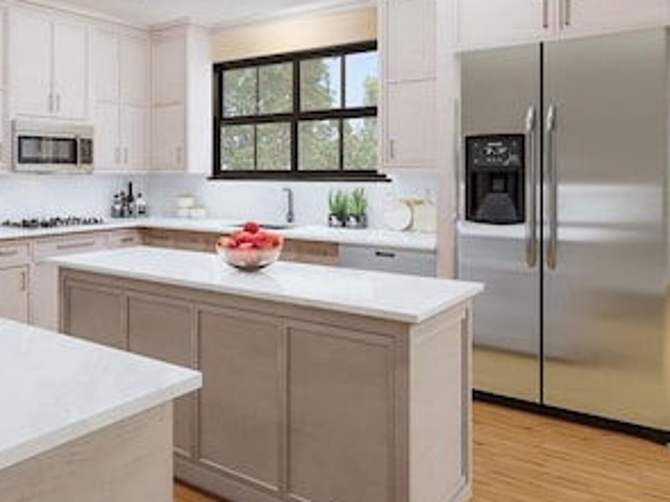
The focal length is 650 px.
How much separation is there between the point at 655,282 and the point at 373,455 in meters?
1.89

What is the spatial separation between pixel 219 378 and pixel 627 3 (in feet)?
8.79

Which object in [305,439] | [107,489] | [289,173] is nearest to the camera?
[107,489]

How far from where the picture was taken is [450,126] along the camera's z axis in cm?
392

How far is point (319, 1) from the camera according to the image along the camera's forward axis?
16.4 feet

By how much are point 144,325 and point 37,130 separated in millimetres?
2562

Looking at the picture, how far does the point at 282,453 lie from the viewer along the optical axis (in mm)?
2468

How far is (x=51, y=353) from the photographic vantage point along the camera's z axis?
1.32m

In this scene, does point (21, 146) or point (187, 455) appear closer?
point (187, 455)

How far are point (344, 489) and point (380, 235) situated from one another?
2408mm

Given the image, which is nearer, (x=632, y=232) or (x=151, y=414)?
(x=151, y=414)

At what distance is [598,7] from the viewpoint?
3.52 meters

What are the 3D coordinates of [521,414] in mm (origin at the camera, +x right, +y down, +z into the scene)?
(932, 852, 3904)

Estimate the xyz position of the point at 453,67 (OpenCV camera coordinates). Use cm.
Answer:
(64, -107, 389)

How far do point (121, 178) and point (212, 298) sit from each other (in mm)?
3700

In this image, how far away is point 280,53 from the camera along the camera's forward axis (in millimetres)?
5405

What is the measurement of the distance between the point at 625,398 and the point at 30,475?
127 inches

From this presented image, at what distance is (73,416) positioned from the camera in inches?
39.7

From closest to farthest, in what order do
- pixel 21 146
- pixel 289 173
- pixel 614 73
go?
1. pixel 614 73
2. pixel 21 146
3. pixel 289 173

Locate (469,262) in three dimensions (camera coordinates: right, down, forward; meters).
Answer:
(0.70, 0.05, 3.90)

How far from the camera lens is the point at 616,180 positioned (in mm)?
3533

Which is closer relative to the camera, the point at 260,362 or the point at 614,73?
the point at 260,362

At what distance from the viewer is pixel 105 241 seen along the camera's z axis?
16.2ft
